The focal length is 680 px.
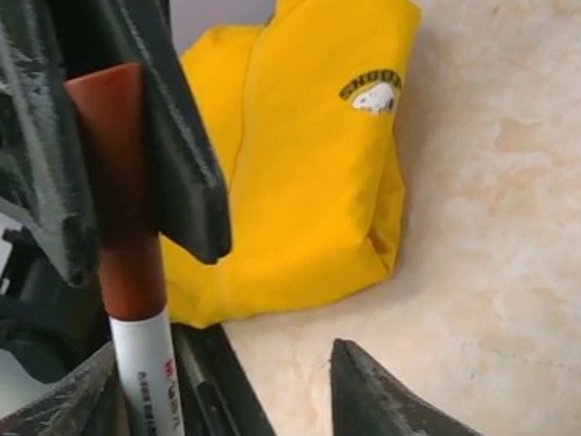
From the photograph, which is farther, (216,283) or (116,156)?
(216,283)

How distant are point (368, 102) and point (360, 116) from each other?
0.038 ft

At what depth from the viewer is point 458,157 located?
0.478 meters

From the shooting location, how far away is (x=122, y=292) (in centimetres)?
10.7

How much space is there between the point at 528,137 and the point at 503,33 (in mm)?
110

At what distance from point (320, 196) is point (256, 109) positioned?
122mm

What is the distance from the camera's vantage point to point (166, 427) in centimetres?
11.6

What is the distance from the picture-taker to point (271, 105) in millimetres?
529

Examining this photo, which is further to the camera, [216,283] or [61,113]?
[216,283]

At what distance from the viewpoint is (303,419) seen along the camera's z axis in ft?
1.393

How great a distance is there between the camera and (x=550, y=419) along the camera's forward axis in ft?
1.125

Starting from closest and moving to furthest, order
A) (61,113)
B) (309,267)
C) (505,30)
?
(61,113)
(309,267)
(505,30)

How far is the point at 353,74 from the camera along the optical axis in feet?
1.624

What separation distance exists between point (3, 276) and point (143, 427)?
347mm

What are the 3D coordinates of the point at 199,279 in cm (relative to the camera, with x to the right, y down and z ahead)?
(-6.7, 4.6, 49.3)

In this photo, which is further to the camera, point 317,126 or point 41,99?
point 317,126

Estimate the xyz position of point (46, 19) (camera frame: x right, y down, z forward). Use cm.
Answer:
(-3.8, -3.1, 10.4)

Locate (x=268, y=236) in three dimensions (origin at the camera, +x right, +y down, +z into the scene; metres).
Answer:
(-0.016, 0.013, 0.466)

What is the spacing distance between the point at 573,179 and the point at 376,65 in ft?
0.510

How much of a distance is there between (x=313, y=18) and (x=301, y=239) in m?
0.187

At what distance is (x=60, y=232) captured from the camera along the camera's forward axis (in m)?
0.093

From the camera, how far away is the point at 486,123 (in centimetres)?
48.1

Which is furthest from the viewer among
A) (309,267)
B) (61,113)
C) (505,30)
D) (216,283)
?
(505,30)
